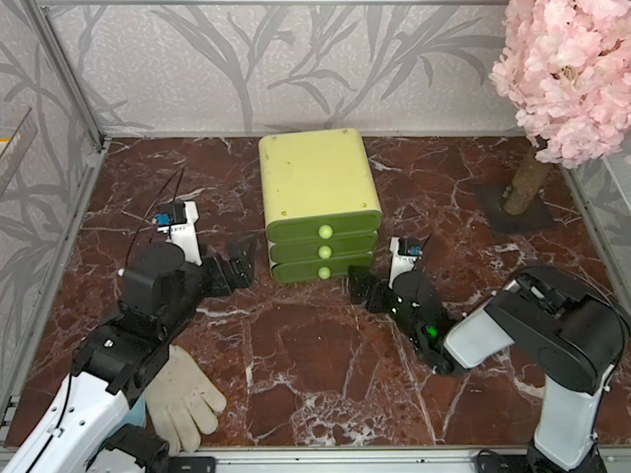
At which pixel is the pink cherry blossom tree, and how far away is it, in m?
(622, 39), 0.680 m
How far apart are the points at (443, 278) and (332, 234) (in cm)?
29.9
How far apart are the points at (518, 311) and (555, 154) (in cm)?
39.0
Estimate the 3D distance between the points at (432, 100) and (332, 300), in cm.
56.4
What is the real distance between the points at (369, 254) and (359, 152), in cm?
19.7
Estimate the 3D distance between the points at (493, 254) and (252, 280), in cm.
57.2
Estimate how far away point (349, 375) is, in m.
0.857
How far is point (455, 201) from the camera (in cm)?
110.4
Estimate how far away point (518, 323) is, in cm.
52.3
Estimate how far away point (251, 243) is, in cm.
72.8
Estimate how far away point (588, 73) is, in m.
0.670
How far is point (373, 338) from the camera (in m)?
0.901
